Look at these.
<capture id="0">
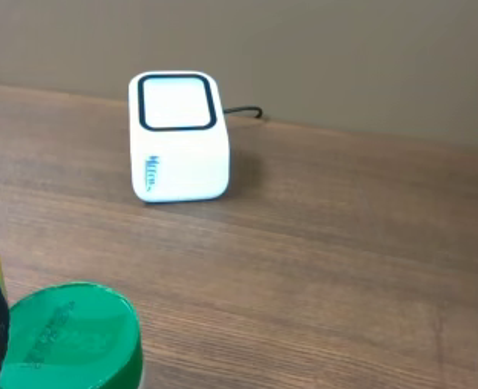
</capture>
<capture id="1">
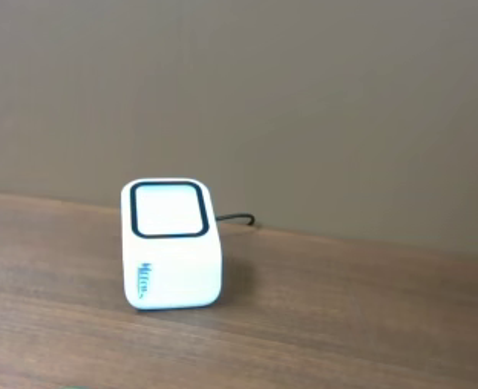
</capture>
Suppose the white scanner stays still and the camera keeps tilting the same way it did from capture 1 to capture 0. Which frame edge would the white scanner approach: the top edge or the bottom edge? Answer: The top edge
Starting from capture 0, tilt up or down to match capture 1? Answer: Up
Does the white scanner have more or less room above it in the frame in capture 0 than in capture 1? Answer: Less
